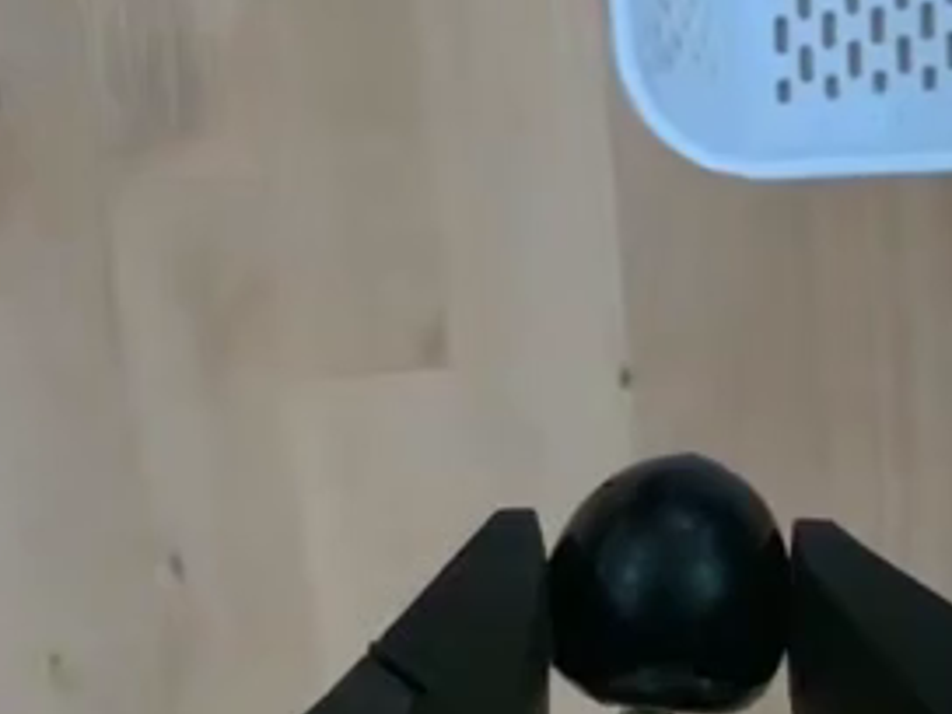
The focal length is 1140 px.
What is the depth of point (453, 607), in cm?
8.6
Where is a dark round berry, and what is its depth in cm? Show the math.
Position in the image: (666, 579)
Edge pixels: (668, 456), (668, 708)
Size in the image = 708 − 456 = 252 px
Real size ≈ 2.2 cm
Distance = focal length × real size ÷ size in the image = 1140 × 2.2 ÷ 252 = 10.0 cm
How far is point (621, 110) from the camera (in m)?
0.269
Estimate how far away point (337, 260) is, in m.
0.288
